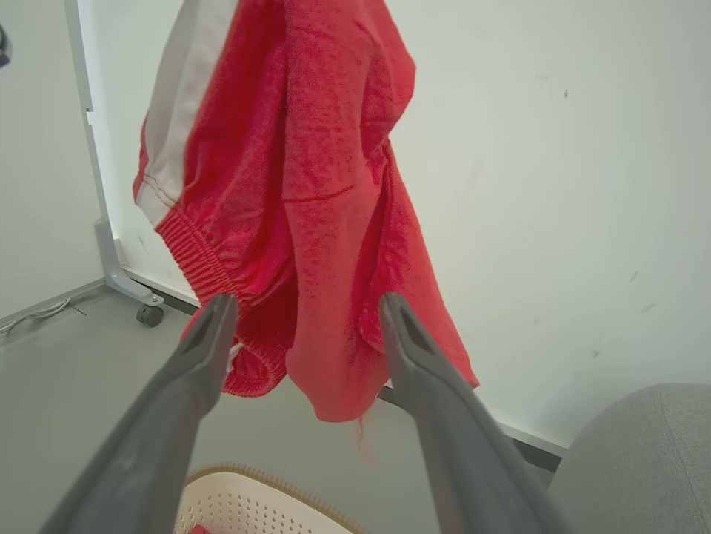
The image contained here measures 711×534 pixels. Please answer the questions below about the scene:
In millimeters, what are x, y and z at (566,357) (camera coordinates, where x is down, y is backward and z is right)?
(138, -563, 322)

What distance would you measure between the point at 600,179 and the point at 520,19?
0.219 meters

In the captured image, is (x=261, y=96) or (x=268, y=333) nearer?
(x=261, y=96)

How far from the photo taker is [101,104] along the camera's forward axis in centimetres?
78.7

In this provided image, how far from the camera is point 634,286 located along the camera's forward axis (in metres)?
0.500

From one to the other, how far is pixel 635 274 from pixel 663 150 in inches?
6.09

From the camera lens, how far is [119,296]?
3.124 ft

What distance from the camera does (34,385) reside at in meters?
0.645

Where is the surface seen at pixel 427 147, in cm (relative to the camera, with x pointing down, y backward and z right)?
(-17.4, -55.5, 10.5)

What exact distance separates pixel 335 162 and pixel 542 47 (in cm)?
45.9

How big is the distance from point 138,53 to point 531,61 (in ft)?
2.362

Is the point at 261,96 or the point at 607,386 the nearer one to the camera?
the point at 261,96

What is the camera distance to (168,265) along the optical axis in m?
0.882

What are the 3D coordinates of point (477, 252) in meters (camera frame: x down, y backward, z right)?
(-0.021, -0.571, 0.185)

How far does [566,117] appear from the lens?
477 mm

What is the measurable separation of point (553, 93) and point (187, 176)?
48.7cm

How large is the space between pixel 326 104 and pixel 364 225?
0.160 ft

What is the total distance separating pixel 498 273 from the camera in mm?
568

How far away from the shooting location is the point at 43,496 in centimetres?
46.2

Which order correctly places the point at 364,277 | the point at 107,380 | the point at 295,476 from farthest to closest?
the point at 107,380 > the point at 295,476 > the point at 364,277

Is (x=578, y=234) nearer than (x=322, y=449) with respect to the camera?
Yes

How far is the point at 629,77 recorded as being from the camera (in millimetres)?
440

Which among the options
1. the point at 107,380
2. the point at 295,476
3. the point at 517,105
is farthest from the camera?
the point at 107,380
